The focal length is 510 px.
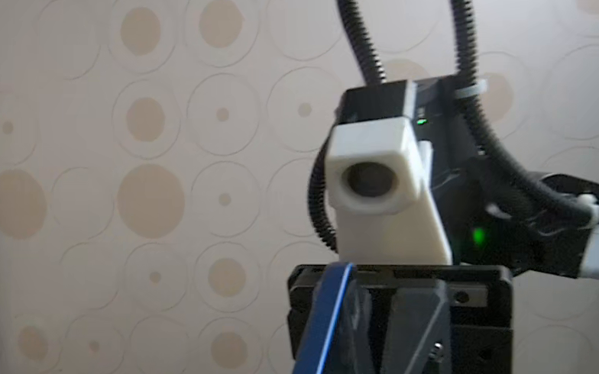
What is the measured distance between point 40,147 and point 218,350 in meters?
0.404

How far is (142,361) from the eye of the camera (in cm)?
77.3

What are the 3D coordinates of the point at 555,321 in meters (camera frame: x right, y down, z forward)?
(0.336, 0.179, 0.783)

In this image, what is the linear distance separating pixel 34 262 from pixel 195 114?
1.123 ft

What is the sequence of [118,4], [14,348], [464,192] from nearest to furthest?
[464,192]
[118,4]
[14,348]

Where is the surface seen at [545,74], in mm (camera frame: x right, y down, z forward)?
(287, -121, 741)

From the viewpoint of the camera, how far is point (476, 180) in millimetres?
344

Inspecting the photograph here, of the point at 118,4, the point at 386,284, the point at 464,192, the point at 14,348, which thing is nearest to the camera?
the point at 386,284

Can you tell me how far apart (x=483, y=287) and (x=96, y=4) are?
25.68 inches

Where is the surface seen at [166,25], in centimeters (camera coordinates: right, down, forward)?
(-18.9, -20.7, 72.0)

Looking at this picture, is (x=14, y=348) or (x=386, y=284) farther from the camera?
(x=14, y=348)

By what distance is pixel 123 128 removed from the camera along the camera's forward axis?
2.406 ft

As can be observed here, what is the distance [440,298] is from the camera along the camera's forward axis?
238mm

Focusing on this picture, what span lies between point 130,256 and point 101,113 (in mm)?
205

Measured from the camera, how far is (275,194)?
2.459 ft

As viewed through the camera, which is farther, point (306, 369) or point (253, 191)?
point (253, 191)

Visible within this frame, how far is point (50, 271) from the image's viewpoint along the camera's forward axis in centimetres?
75.4

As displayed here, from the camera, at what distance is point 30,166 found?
0.735 m

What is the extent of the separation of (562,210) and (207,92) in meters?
0.495

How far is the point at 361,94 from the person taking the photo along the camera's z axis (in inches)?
9.30

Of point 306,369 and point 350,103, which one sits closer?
point 306,369

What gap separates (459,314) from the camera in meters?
0.262

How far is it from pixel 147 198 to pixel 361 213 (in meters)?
0.568
